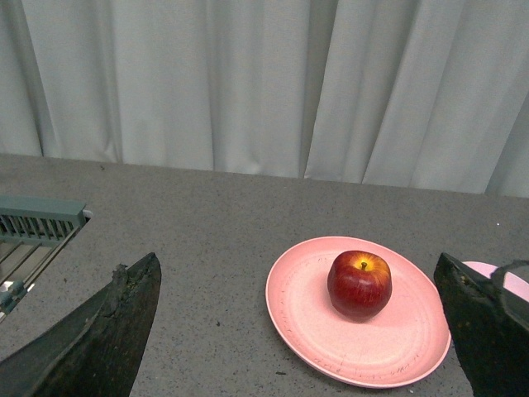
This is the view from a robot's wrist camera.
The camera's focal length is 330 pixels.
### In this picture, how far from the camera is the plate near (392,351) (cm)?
Around 38.2 centimetres.

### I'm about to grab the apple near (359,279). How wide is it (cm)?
Around 7.3 centimetres.

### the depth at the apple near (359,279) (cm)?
Around 37.8 centimetres.

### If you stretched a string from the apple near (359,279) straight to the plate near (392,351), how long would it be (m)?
Around 0.095 metres.

